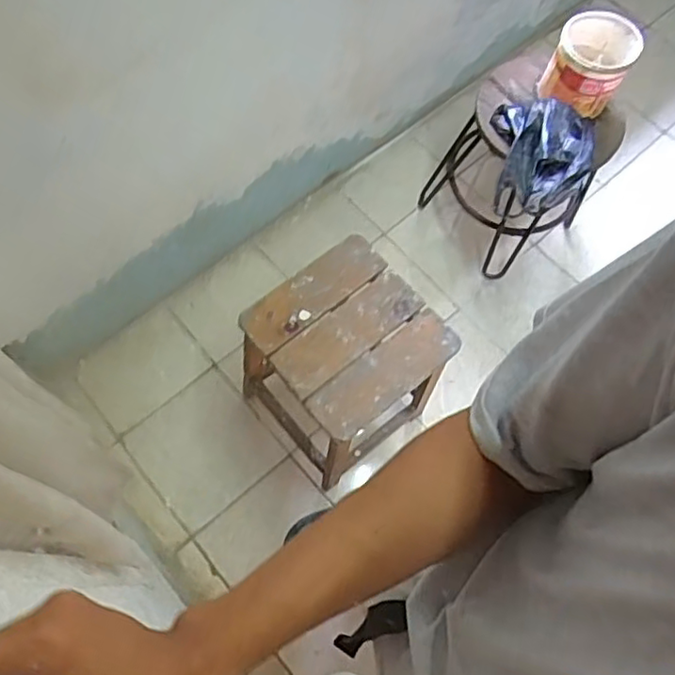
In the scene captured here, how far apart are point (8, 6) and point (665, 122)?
1.956 metres

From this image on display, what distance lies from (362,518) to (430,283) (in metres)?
1.411

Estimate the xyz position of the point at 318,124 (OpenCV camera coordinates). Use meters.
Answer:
(-0.049, -0.534, 1.569)

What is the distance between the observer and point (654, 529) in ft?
0.953

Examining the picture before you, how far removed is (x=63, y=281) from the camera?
1395 millimetres

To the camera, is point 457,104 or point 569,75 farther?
point 457,104

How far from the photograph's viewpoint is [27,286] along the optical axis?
1350 mm

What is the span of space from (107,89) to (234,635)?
1.016 m

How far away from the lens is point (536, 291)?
1.815 m

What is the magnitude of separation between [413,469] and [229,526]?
46.69 inches

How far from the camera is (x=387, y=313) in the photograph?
3.897 feet

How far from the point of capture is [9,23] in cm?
96.1

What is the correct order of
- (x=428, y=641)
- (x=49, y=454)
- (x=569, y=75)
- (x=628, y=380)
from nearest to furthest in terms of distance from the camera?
(x=628, y=380) → (x=428, y=641) → (x=49, y=454) → (x=569, y=75)

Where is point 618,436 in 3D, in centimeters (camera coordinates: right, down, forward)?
(14.2, 4.9, 34.0)

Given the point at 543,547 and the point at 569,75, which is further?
the point at 569,75

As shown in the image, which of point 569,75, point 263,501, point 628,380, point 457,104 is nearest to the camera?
point 628,380

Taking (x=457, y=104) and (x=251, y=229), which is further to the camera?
(x=457, y=104)

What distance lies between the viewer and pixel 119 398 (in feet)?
5.490

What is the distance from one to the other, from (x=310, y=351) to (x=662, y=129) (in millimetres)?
1611

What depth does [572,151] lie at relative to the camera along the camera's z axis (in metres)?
1.360

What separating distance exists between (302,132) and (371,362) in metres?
0.692

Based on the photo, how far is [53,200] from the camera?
49.36 inches

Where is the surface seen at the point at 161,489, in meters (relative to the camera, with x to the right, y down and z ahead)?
(-0.436, 0.371, 1.569)
